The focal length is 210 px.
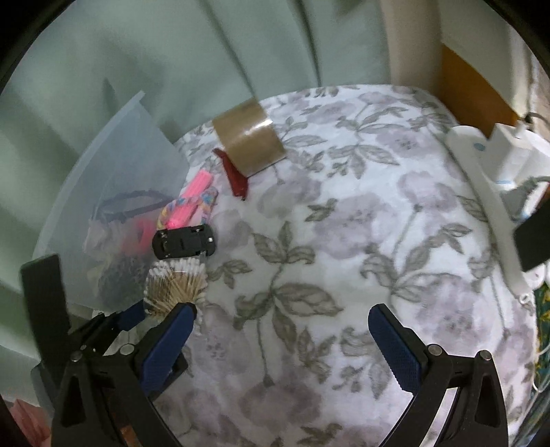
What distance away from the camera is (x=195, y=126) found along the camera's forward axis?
0.372 m

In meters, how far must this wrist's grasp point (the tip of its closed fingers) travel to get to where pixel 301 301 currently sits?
0.040

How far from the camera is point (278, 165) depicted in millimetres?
242

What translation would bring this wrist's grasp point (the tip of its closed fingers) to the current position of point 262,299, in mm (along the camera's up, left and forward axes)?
(-13, 15, 46)

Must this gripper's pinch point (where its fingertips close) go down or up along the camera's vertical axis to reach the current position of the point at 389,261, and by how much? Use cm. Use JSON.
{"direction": "up", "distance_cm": 2.1}

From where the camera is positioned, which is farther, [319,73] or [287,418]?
[319,73]

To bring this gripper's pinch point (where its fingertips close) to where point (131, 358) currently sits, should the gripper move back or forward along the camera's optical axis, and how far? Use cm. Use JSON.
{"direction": "back", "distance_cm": 7.3}

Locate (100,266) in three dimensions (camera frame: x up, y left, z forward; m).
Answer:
(-0.026, 0.186, 0.163)

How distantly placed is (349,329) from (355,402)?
0.193 feet

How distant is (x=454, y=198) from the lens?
5.74 inches

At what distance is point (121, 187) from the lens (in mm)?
190

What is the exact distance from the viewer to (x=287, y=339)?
15.3cm

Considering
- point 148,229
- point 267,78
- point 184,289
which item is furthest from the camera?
point 267,78

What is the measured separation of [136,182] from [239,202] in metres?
0.137

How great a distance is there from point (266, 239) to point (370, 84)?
322mm

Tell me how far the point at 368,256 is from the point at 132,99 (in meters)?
0.327

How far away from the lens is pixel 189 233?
204 mm

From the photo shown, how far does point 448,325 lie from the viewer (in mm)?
110

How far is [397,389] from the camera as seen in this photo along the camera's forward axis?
10.6 centimetres

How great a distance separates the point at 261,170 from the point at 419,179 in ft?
0.574

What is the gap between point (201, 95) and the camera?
0.303m

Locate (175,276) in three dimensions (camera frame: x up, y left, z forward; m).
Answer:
(-0.034, 0.101, 0.189)

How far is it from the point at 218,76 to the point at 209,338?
39.1 centimetres

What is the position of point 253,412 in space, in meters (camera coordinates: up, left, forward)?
(-0.141, 0.020, 0.132)

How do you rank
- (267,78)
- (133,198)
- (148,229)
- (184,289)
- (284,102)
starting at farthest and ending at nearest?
(284,102)
(267,78)
(148,229)
(133,198)
(184,289)

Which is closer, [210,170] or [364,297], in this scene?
[364,297]

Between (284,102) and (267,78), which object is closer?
(267,78)
